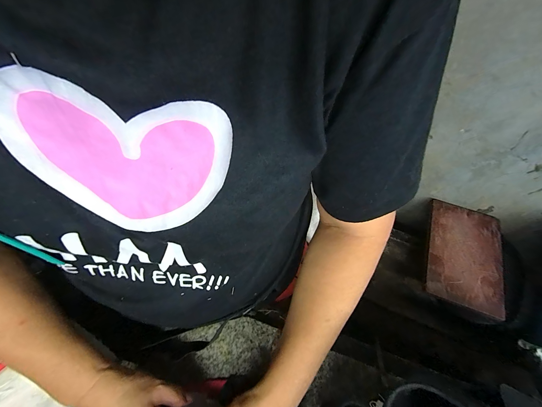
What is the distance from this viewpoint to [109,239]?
0.599 ft

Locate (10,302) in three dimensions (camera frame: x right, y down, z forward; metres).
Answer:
(-0.252, 0.095, 0.237)

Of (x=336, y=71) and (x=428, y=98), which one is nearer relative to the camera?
(x=336, y=71)

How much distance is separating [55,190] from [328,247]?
23.7 cm

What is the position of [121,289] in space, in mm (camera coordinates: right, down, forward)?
(-148, 85, 243)

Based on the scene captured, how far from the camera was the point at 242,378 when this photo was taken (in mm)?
355

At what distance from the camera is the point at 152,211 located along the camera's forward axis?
16.9 cm

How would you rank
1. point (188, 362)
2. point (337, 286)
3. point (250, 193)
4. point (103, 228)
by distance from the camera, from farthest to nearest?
point (188, 362), point (337, 286), point (103, 228), point (250, 193)

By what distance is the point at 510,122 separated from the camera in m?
0.49

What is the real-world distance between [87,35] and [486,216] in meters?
0.92

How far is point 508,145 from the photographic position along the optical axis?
0.53 metres

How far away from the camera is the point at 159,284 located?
0.24m

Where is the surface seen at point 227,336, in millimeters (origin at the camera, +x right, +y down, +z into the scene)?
(-66, 205, 376)

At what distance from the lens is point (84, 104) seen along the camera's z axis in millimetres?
115

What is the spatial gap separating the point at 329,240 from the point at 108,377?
0.28 meters

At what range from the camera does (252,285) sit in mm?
281

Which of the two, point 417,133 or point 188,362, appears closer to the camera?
point 417,133

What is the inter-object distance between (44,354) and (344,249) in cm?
32.1

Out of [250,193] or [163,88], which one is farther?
[250,193]

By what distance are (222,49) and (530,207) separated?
0.88 metres

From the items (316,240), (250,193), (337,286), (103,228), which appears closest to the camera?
(250,193)

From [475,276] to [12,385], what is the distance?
88.1cm

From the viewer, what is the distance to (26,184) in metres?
0.14
